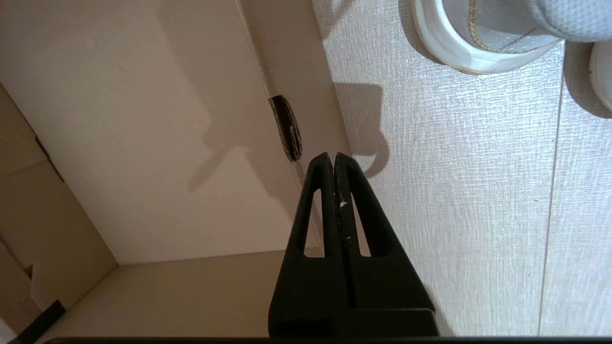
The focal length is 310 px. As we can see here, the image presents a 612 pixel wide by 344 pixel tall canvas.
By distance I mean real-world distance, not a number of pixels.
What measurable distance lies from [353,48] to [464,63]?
8.0cm

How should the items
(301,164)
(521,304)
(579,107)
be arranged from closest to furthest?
(301,164) < (579,107) < (521,304)

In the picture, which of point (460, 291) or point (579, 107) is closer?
point (579, 107)

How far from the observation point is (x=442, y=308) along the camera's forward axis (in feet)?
1.010

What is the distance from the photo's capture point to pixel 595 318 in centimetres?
27.3

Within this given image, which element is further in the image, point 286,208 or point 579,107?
point 286,208

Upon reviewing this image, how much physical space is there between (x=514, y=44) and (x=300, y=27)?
0.352 ft

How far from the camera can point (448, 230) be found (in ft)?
0.879

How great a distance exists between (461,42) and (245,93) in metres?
0.156

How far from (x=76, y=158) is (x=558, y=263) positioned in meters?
0.455

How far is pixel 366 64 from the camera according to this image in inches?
8.78

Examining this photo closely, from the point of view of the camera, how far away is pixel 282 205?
0.940 ft

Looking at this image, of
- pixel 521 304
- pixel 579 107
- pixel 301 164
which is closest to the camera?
pixel 301 164

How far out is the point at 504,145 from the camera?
0.733ft

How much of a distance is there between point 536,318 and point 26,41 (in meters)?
0.520

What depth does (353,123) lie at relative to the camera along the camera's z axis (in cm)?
24.5

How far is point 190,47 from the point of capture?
23.7 cm

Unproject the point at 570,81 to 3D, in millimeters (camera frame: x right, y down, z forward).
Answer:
(167, -58, 196)

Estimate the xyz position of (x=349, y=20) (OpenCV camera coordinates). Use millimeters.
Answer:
(28, -105, 213)

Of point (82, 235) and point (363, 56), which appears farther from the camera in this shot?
point (82, 235)

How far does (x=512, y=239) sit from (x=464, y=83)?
0.139 meters

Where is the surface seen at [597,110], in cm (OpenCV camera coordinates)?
(18.7, -4.0, 20.0)

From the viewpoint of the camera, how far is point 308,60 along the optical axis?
17.9 cm
